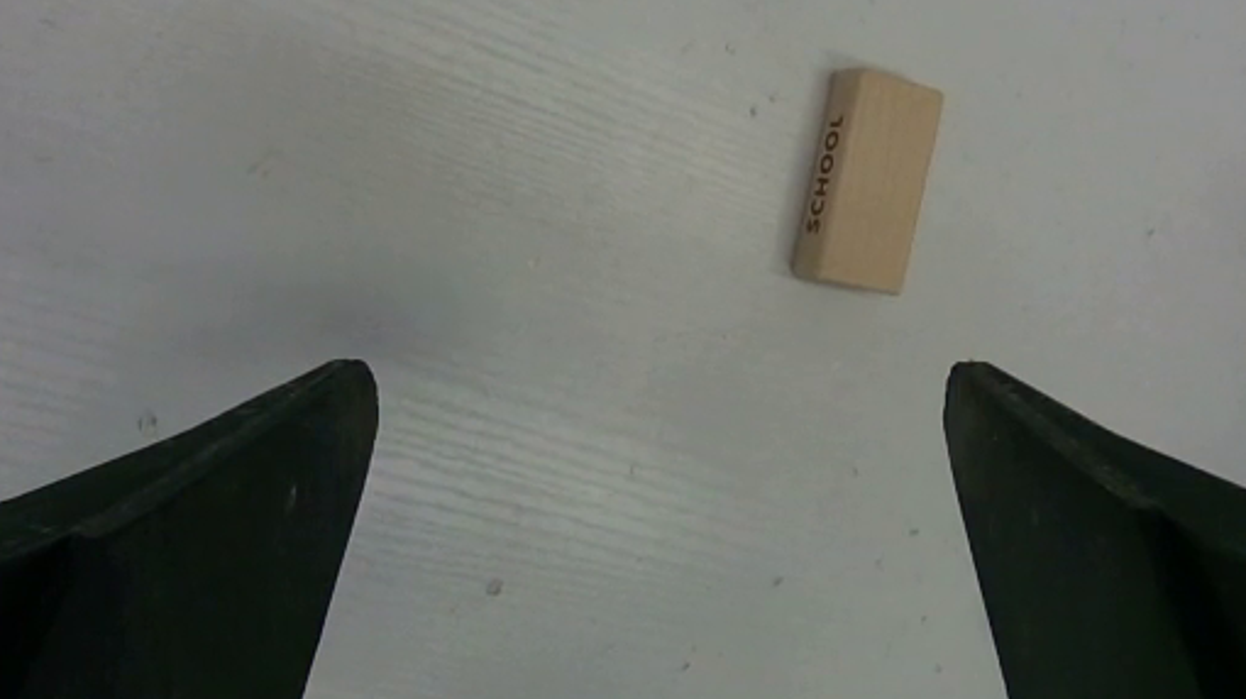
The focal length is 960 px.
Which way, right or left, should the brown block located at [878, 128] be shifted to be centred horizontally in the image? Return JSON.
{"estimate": "left"}
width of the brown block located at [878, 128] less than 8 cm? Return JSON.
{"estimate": true}
